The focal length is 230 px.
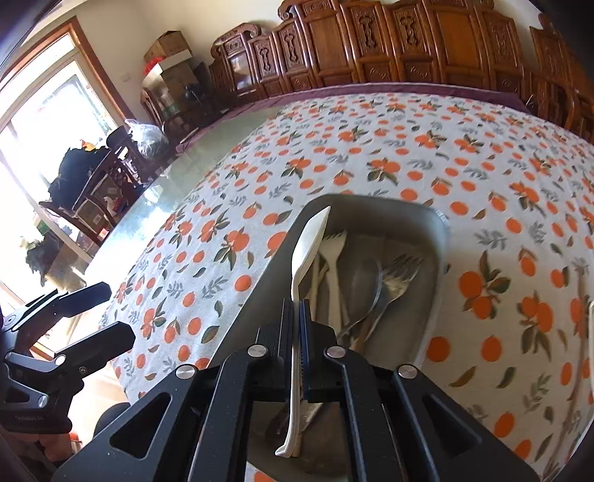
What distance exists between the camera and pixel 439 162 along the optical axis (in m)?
0.247

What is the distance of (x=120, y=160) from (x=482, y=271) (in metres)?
1.351

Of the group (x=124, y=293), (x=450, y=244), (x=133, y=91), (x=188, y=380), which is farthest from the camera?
(x=133, y=91)

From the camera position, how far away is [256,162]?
0.414m

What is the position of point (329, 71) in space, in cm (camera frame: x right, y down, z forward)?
(18.7, -100.4, 98.6)

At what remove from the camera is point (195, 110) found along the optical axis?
1.390 meters

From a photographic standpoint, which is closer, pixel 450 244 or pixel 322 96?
pixel 450 244

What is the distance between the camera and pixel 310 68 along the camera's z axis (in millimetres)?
1024

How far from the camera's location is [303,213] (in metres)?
0.193

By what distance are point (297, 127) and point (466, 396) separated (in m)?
0.534

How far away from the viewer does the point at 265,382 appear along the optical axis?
67 millimetres

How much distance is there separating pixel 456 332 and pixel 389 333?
5.6 centimetres

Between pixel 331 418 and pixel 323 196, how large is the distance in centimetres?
18.1

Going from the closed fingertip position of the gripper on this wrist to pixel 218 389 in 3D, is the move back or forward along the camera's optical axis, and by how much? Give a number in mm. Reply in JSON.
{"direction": "back", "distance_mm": 71}

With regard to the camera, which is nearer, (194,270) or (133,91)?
(194,270)

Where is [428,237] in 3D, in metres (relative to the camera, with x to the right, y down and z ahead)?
(0.111, -0.011, 0.168)

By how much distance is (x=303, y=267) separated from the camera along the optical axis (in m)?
0.136

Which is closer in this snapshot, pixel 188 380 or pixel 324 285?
pixel 188 380

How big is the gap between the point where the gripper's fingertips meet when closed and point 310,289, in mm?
66

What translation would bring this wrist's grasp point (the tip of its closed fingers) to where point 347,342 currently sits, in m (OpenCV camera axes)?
(0.038, 0.033, 0.030)

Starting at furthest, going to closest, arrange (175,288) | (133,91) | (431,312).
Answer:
(133,91) > (175,288) > (431,312)

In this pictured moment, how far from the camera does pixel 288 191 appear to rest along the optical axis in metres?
0.313

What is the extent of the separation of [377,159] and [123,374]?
0.476m

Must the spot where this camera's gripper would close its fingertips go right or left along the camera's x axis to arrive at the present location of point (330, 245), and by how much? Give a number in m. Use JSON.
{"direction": "right", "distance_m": 0.030}

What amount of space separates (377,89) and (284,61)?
680 mm

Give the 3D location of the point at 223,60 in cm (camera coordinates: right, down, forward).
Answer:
(-55.5, -145.9, 123.3)

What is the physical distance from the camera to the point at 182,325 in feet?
0.770
